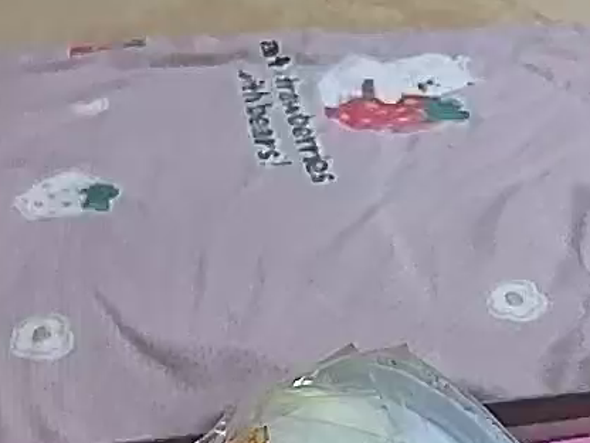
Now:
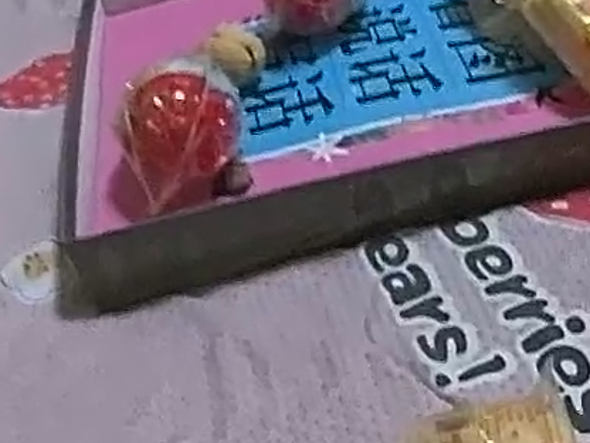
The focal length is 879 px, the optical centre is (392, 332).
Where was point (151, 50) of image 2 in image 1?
out of view
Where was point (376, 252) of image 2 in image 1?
out of view
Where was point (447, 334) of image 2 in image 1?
out of view
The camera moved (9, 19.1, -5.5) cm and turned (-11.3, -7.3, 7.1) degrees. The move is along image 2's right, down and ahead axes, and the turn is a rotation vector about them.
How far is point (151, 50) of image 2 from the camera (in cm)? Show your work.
In image 1: out of view, so can't triangulate
Estimated depth: about 44.0 cm
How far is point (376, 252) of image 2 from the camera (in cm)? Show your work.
In image 1: out of view, so can't triangulate
Estimated depth: about 33.4 cm
